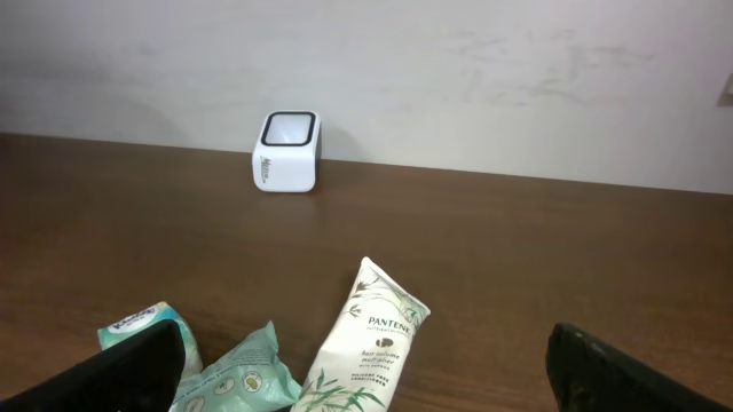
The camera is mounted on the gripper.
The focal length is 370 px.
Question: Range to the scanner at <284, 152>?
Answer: Roughly 52.5 centimeters from the viewpoint.

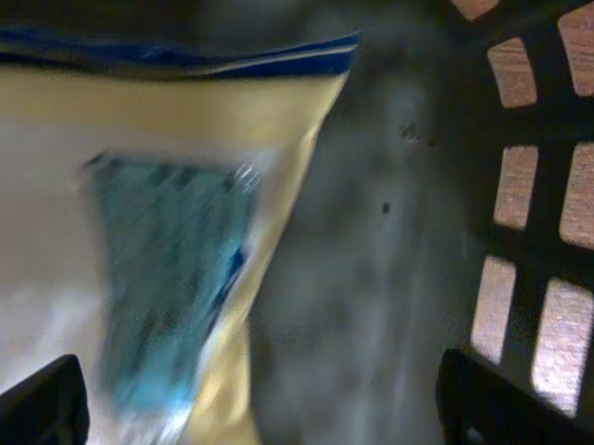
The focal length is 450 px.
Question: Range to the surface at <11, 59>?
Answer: Roughly 12.1 centimeters from the viewpoint.

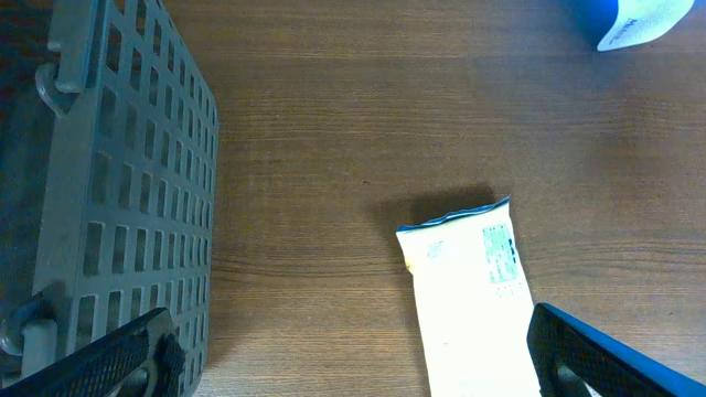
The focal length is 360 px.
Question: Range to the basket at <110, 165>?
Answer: Roughly 19.8 centimeters from the viewpoint.

